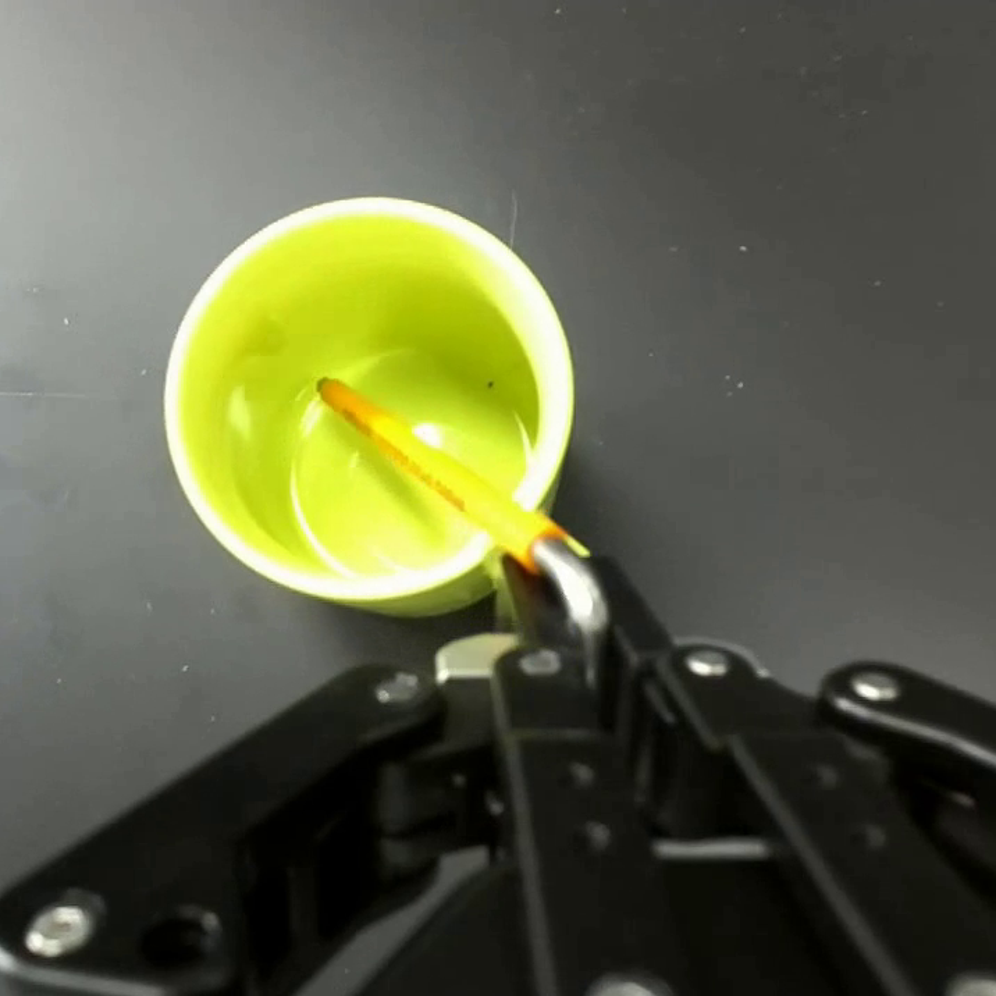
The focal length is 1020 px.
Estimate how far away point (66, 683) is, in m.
0.311
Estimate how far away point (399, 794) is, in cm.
12.0
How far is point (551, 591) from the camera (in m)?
0.157
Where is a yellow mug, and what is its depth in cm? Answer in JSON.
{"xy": [380, 264], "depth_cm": 23.9}
